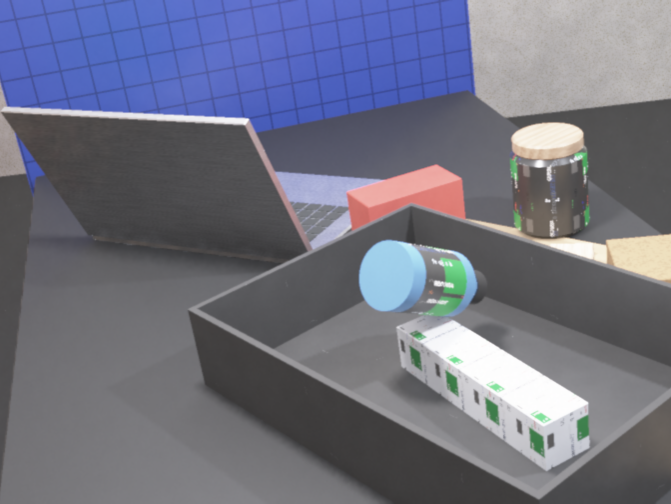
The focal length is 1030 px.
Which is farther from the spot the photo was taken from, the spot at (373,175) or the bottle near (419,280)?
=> spot at (373,175)
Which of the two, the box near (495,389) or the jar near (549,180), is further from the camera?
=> jar
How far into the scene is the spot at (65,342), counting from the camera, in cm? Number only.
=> 100.5
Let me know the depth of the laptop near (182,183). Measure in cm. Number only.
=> 105.7
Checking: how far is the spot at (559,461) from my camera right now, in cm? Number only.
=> 72.2
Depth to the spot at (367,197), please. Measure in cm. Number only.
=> 102.4
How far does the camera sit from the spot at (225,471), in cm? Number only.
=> 78.0
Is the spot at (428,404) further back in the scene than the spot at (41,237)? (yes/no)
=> no
